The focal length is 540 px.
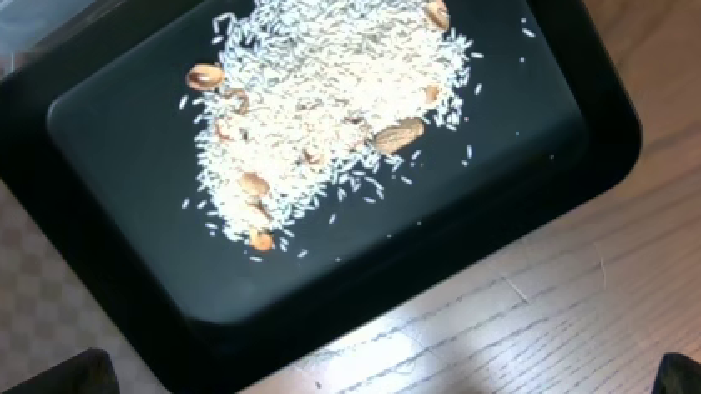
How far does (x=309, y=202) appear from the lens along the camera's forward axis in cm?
29.9

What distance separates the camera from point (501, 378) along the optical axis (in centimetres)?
32.5

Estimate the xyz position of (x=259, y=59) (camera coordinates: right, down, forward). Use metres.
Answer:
(-0.046, -0.071, 0.281)

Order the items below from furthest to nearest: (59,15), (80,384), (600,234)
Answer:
1. (600,234)
2. (59,15)
3. (80,384)

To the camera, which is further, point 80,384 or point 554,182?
point 554,182

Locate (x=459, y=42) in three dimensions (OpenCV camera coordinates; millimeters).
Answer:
(56, -79, 276)

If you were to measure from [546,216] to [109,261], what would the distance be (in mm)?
230

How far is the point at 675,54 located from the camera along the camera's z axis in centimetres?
27.5

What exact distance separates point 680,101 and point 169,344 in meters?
0.308

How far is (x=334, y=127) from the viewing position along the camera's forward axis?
11.13 inches

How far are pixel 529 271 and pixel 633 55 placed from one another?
0.424ft

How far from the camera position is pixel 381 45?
27.3 cm

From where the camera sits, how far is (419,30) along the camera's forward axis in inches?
10.71

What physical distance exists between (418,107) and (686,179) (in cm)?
15.6

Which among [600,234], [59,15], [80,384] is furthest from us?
[600,234]

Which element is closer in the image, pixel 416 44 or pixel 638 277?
pixel 416 44

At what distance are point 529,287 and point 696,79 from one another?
144 mm

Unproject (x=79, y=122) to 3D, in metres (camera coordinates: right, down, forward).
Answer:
(-0.143, -0.039, 0.294)

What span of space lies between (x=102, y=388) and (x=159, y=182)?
8.60 inches

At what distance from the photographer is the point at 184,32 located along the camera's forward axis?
0.280 metres

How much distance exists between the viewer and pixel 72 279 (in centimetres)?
31.4

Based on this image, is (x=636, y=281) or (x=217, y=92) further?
(x=636, y=281)

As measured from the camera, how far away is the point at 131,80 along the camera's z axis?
287mm
